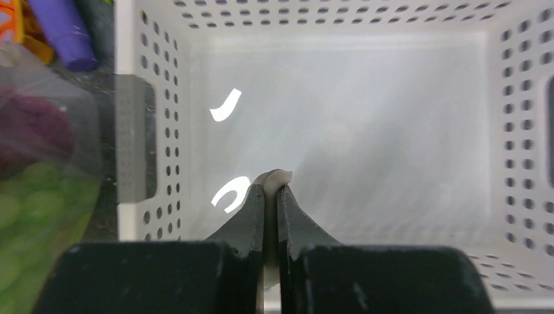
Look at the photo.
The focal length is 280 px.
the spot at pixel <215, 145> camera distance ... 25.4 cm
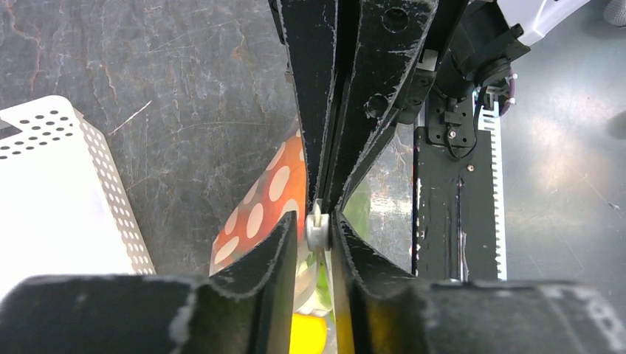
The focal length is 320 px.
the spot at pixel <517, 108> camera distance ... 48.9 cm
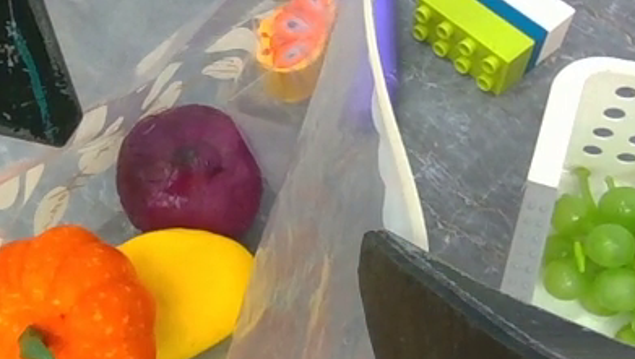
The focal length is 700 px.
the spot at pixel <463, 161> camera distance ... 39.4 cm
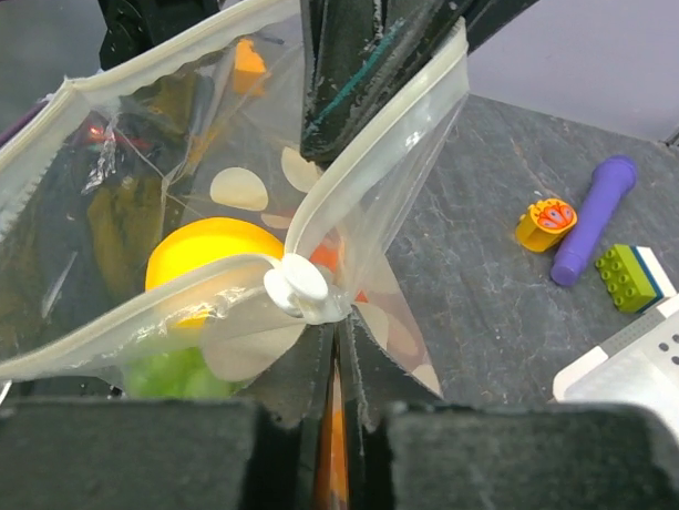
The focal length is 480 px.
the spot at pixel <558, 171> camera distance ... 61.0 cm
